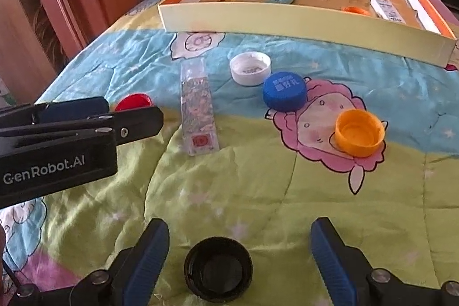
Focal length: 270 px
Question: I'm wondering whether the blue cap located at 284,88 is less wide than 18 mm.
Answer: No.

Question: Roughly how far is the blue cap located at 284,88 from the black cap located at 218,268 in the actual scene? Answer in mm. No need to be exact.
Answer: 118

